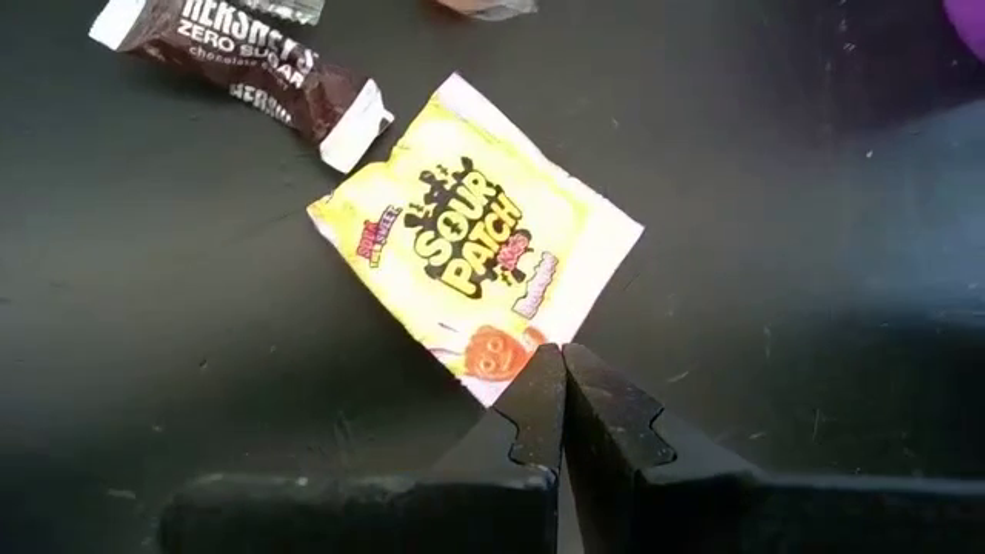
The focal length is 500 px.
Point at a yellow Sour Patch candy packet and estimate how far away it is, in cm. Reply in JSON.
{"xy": [477, 237], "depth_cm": 14.8}
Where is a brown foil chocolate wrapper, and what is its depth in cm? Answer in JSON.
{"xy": [200, 36], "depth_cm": 12.9}
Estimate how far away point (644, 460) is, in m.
0.059
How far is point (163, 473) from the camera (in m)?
0.141
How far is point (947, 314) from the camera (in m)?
0.222
